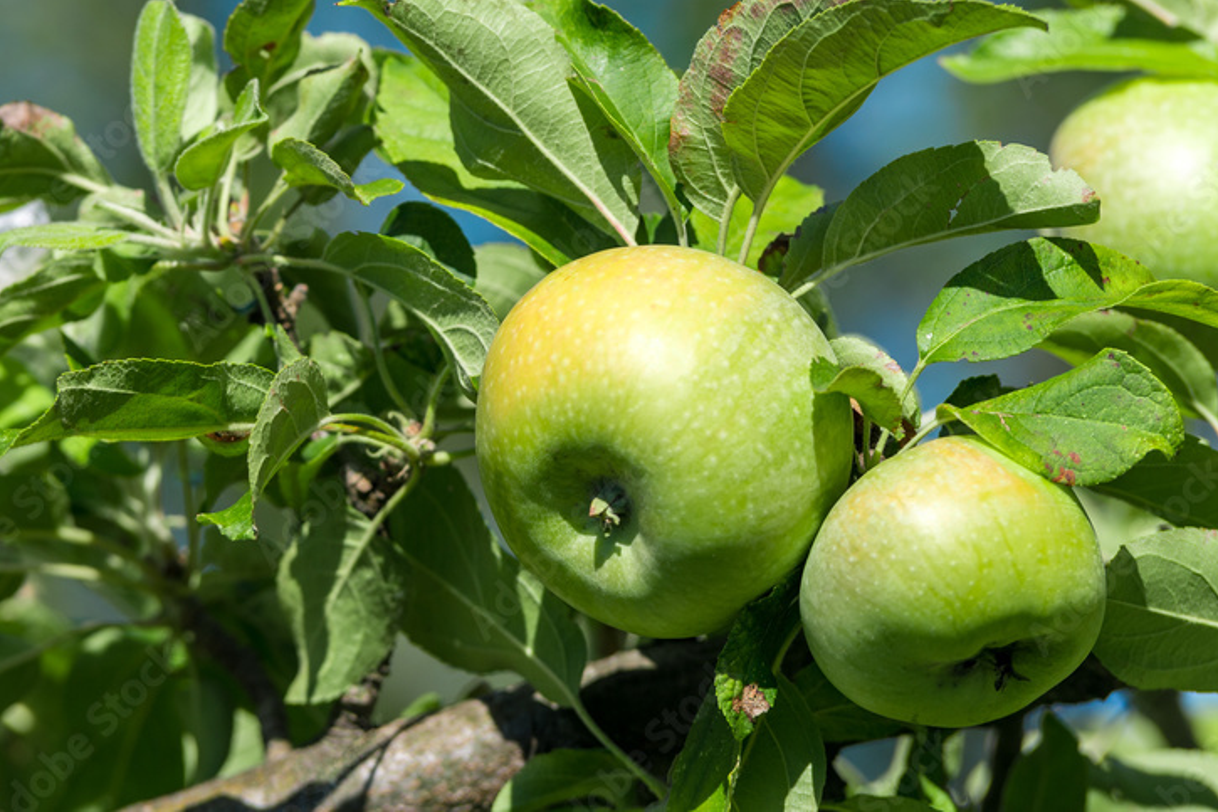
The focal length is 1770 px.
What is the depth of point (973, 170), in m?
0.30
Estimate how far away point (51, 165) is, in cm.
35.9
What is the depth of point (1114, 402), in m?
0.28
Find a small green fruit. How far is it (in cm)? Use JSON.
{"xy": [659, 436], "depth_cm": 28.2}
